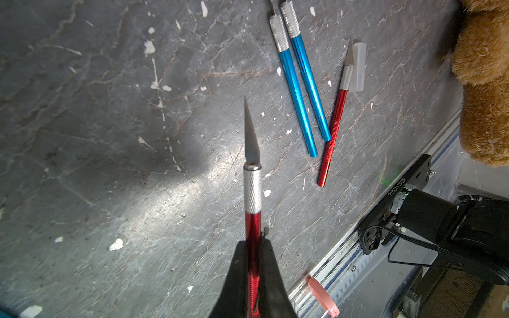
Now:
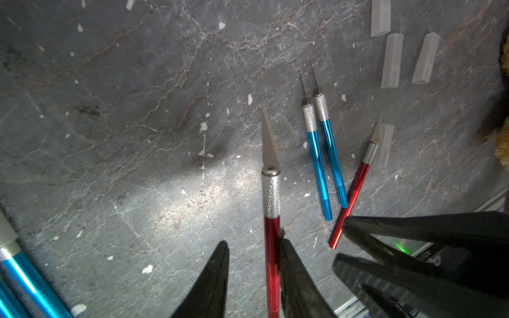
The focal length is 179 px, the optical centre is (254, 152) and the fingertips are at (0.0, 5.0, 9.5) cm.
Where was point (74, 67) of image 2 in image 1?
out of view
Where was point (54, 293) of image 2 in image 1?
out of view
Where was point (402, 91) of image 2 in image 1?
[369, 5]
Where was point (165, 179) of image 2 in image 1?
[112, 125]
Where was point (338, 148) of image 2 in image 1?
[314, 75]
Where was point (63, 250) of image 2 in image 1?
out of view
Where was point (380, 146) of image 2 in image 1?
[355, 68]
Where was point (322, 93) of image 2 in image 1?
[289, 1]
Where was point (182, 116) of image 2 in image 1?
[115, 32]
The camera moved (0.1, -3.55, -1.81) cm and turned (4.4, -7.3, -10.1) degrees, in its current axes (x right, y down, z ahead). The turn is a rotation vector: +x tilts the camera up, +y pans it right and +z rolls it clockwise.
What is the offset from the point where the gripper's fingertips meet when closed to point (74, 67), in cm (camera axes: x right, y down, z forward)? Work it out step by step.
In image 1: out of view, so can't triangulate
Depth ≈ 9.3 cm
Right of the camera ≈ -9.4 cm
Down from the camera ≈ -4.1 cm
From the fingertips = (right, down, depth) - fingertips = (-9.4, -4.1, 9.3) - (0.0, 5.0, 9.5) = (-9.4, -9.1, -0.2) cm
Between the fingers? no
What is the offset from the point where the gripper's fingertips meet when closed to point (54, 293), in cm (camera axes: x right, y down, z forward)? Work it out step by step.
In image 1: out of view, so can't triangulate
Depth ≈ 11.9 cm
Right of the camera ≈ -13.3 cm
Down from the camera ≈ 8.9 cm
From the fingertips = (right, down, depth) - fingertips = (-13.3, 8.9, 11.9) - (0.0, 5.0, 9.5) = (-13.3, 3.9, 2.4) cm
Between the fingers? no
